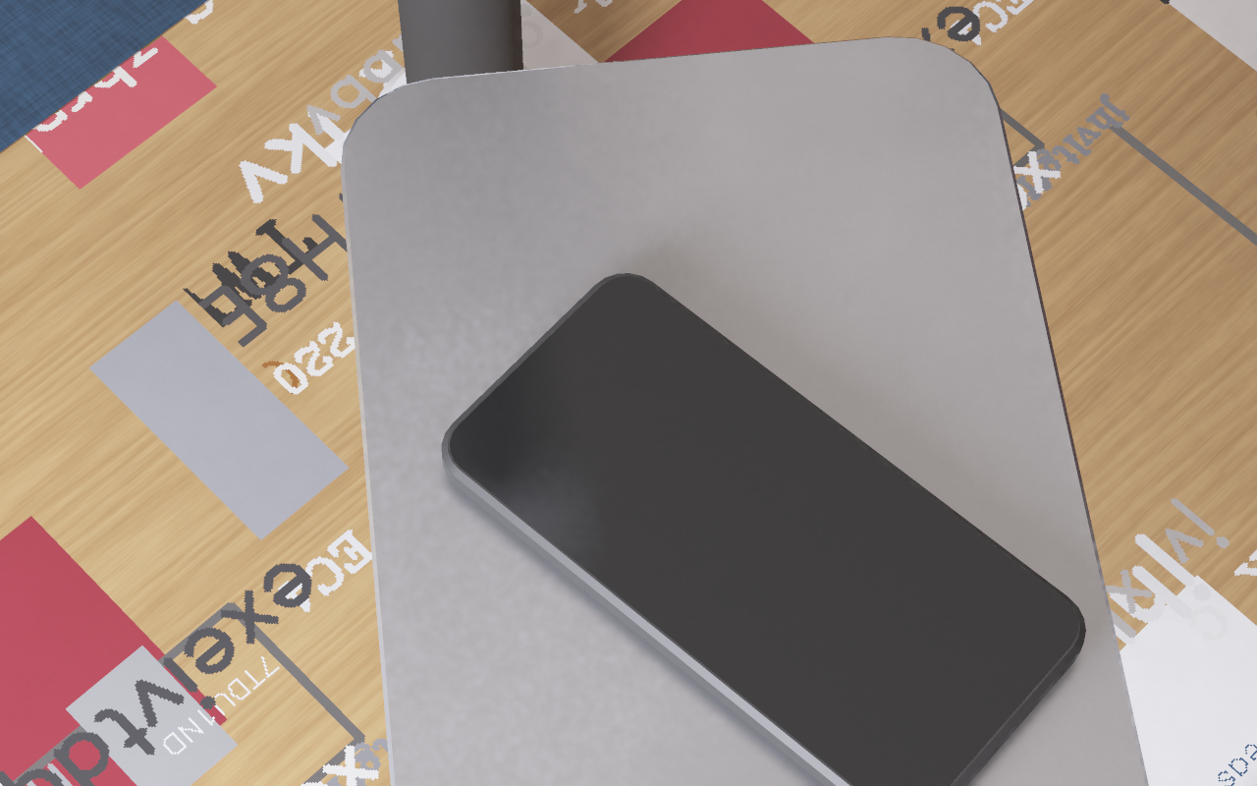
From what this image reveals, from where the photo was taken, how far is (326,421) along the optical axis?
0.935 metres

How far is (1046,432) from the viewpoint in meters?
0.652

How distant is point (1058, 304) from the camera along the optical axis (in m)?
0.960

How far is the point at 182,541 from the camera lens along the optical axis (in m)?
0.913

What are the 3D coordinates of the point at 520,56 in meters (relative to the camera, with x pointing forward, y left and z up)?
(0.912, 0.036, 0.111)

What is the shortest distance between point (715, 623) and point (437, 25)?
0.313 metres

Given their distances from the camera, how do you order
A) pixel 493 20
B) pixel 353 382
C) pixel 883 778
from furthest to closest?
1. pixel 353 382
2. pixel 493 20
3. pixel 883 778

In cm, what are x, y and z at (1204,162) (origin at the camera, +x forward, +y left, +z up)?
(98.8, -20.7, 8.3)

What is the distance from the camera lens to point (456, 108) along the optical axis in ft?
2.277

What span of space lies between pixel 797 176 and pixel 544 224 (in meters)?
0.064

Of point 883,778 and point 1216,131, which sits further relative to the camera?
point 1216,131

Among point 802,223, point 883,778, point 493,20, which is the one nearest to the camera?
point 883,778

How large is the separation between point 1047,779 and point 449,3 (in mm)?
356

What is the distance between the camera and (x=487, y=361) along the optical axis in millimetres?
660

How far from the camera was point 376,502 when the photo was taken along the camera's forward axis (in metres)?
0.641

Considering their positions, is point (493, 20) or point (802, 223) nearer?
point (802, 223)

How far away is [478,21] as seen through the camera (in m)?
0.870

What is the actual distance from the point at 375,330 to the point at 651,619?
0.103 m

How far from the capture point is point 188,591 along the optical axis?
2.968 ft

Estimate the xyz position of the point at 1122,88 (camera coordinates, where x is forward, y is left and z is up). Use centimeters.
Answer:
(100.3, -18.0, 11.1)

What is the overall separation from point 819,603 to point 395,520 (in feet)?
0.330

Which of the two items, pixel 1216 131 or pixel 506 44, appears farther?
pixel 1216 131

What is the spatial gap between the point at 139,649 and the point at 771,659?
1.114ft
